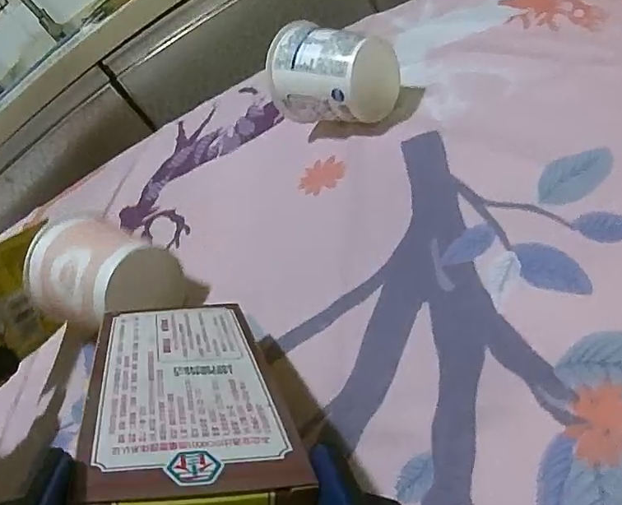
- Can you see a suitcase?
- No
